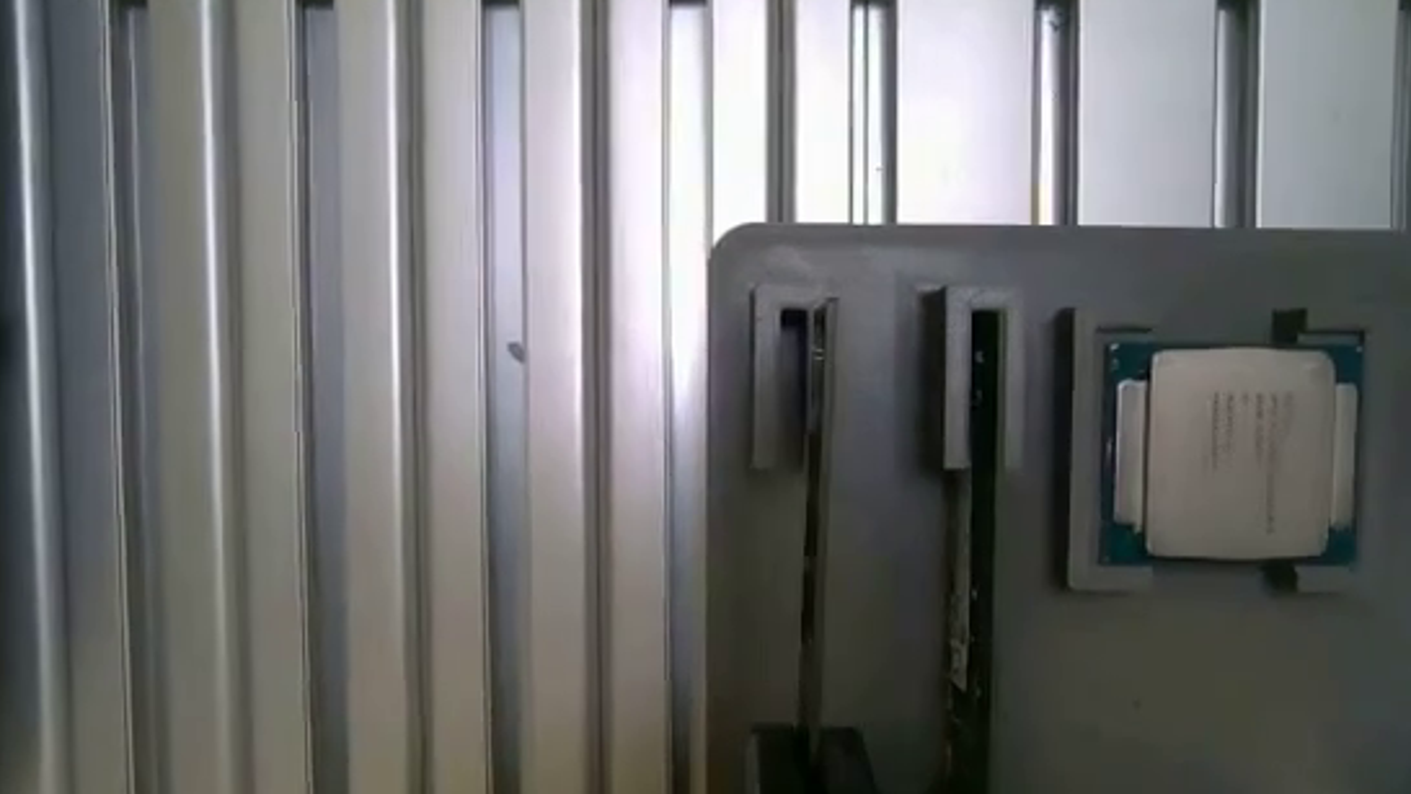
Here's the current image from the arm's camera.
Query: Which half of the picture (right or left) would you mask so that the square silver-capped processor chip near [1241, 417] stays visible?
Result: Left
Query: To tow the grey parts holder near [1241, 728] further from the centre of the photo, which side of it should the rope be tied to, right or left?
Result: Right
